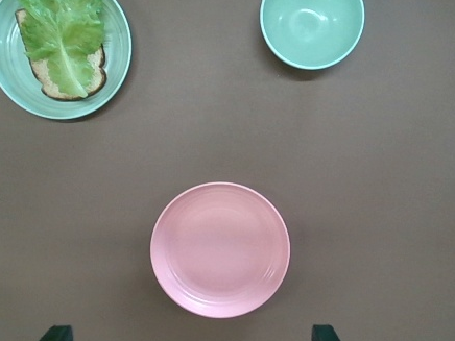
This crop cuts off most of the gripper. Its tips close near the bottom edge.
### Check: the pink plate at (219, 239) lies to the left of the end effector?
No

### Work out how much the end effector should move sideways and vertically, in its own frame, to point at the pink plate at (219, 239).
Move the gripper 1.0 centimetres to the right and 6.0 centimetres down.

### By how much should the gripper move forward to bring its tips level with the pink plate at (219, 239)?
The pink plate at (219, 239) is 42.8 centimetres ahead.

